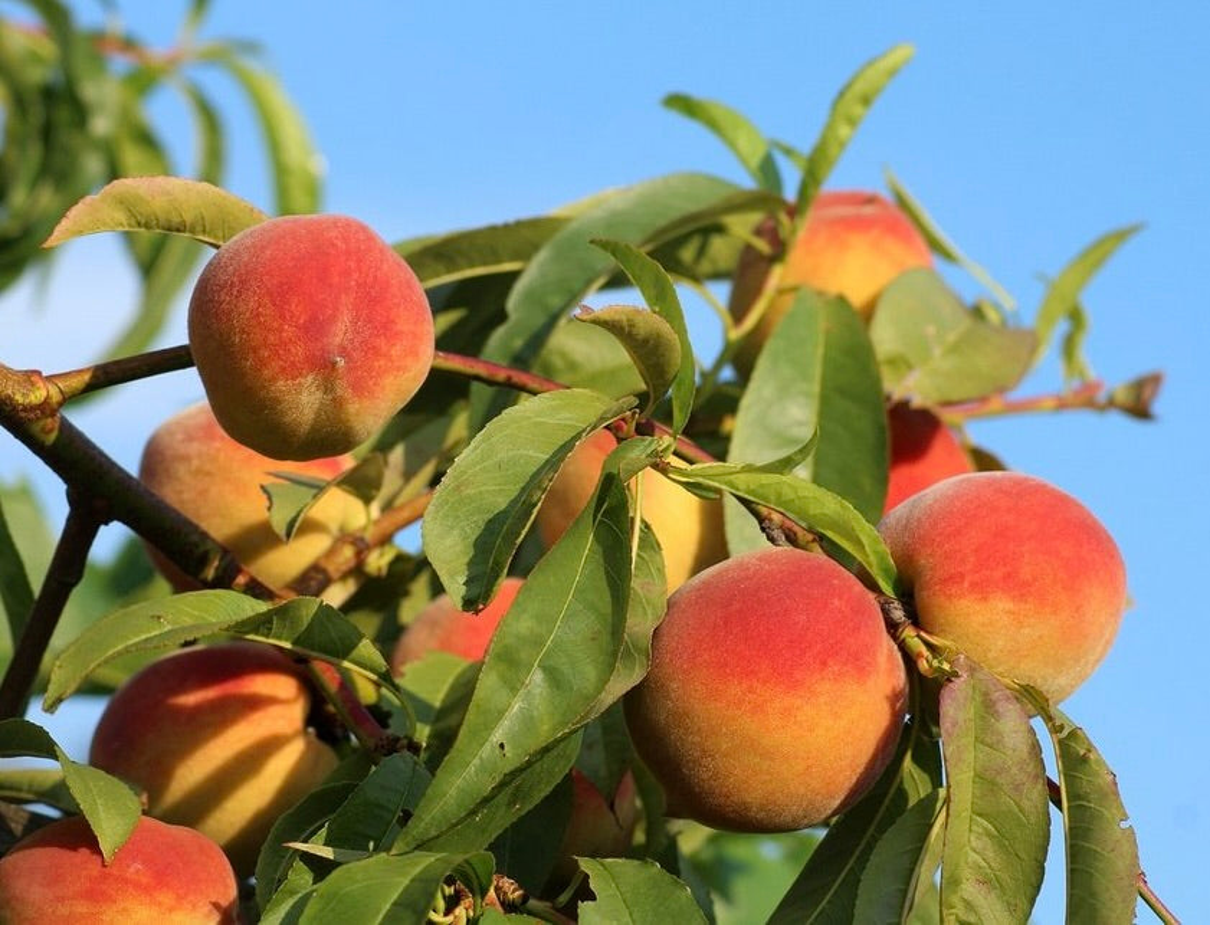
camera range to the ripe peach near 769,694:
24.6 in
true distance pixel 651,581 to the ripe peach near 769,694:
1.6 in
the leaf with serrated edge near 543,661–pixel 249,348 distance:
4.5 in
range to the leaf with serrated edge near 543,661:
22.6 in
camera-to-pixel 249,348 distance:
24.5 in
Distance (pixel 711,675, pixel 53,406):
7.1 in
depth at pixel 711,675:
24.6 in
